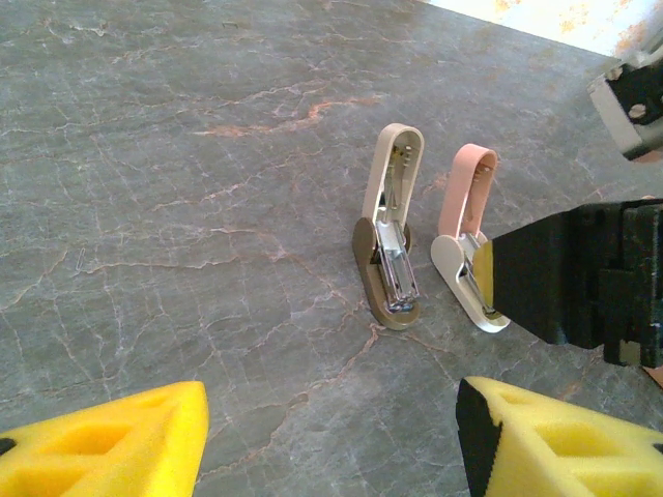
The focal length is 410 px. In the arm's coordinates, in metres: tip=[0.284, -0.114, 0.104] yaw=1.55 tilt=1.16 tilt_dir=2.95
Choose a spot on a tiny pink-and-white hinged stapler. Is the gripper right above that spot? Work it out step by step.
Tiny pink-and-white hinged stapler: pixel (457, 242)
Going straight down, the gripper lands at: (250, 472)
Gap right in the picture ≈ 0.105 m
Gap up in the picture ≈ 0.125 m
Picture right, in the arm's axes = (cos(yaw), sin(yaw)) = (cos(1.55), sin(1.55)) = (0.021, 1.000)
Picture up, in the arm's axes = (-sin(yaw), cos(yaw)) = (-1.000, 0.021)
Move = gap right · picture right + gap up · picture up = 0.105 · (0.021, 1.000) + 0.125 · (-1.000, 0.021) = (-0.123, 0.108) m
Target = tip + move = (0.284, -0.114) + (-0.123, 0.108) = (0.161, -0.006) m
Length of the move = √((-0.123)² + 0.108²) = 0.164 m
Lined up (within 0.02 m)? 0.164 ≥ 0.02, so no
